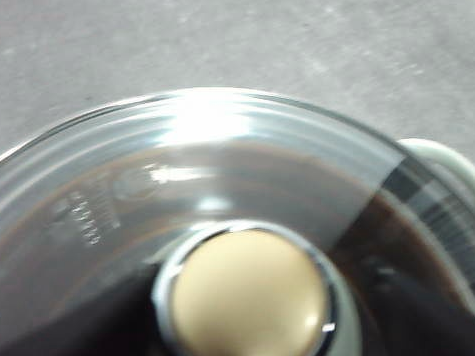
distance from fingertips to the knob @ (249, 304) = 1 in
